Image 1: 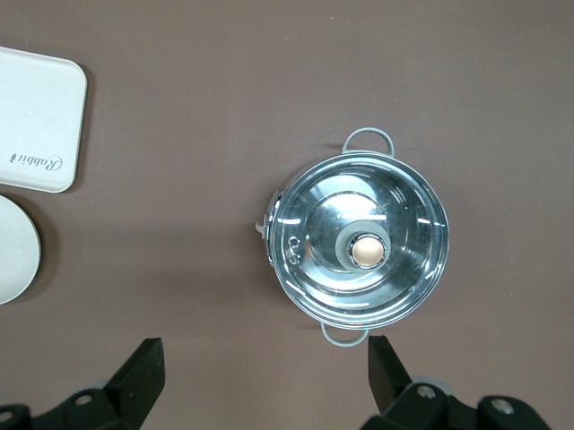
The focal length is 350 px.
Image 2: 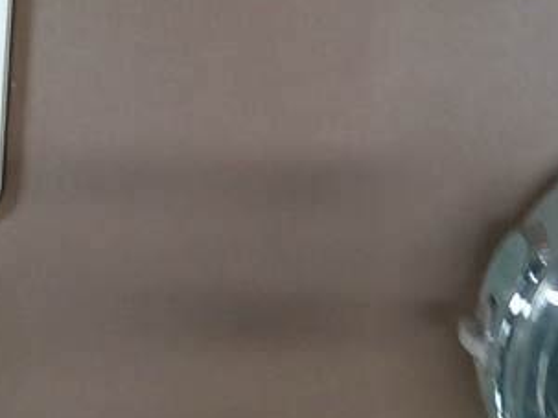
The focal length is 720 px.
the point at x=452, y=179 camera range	17.5 inches.
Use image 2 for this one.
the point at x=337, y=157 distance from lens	18.1 inches.
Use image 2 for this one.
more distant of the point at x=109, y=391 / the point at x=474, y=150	The point at x=109, y=391.
